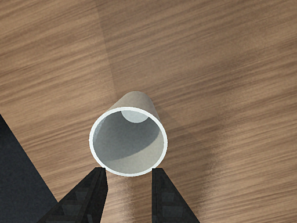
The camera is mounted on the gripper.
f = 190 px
So how far is the cup at (129, 136) from pixel (293, 75)?
Answer:
22.8 cm
Looking at this photo, is pixel (48, 36) farther from the camera than pixel (136, 163)? True or false?
Answer:
true
What's the distance to pixel (240, 81) from the camera position?
Answer:
24.6 cm
Give the depth of the cup at (129, 136) relative to the camera.
Answer:
22.9 cm
Is the camera closer to pixel (293, 75) than to pixel (197, 216)? True or false?
Answer:
true
Is the separation between pixel (89, 93) and the camera under 60 cm? True or false?
Answer:
true
Looking at this photo, what's the depth of pixel (34, 102)?
Answer:
25.8 cm
Kindly provide the distance between pixel (240, 81) and pixel (48, 36).
Answer:
25.1 cm
